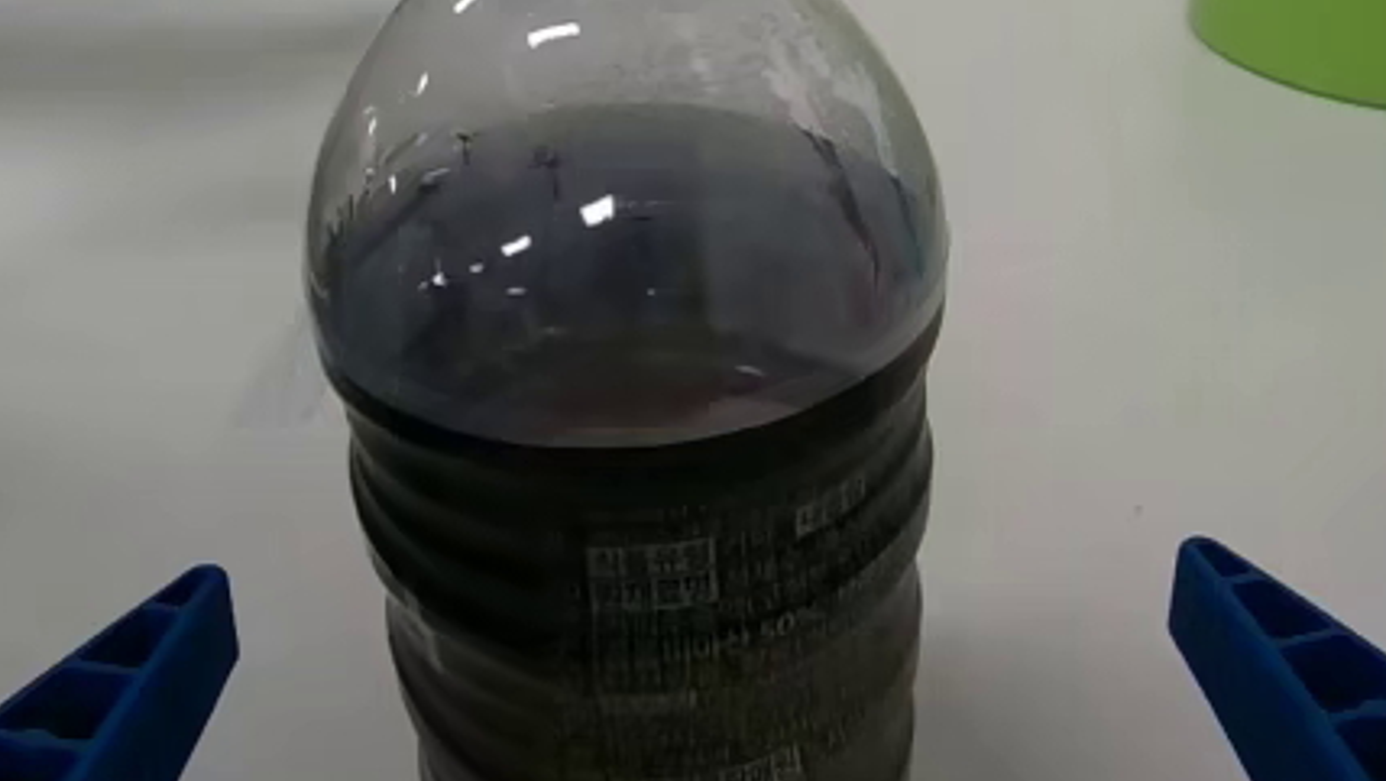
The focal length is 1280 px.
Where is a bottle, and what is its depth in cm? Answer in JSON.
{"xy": [626, 303], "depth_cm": 11.1}
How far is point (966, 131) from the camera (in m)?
0.429
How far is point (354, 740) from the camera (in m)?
0.226
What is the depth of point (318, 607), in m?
0.253
